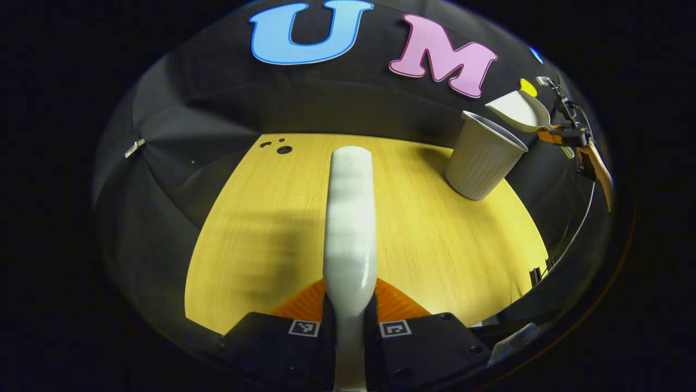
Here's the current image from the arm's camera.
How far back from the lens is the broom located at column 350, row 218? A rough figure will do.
116 mm

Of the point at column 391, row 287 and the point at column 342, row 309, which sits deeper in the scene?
the point at column 391, row 287

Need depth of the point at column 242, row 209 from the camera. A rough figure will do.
374 mm

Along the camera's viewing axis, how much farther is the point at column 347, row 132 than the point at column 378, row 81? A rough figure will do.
208 mm

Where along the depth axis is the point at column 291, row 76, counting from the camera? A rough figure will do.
377 mm

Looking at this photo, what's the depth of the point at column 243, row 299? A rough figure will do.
230 mm

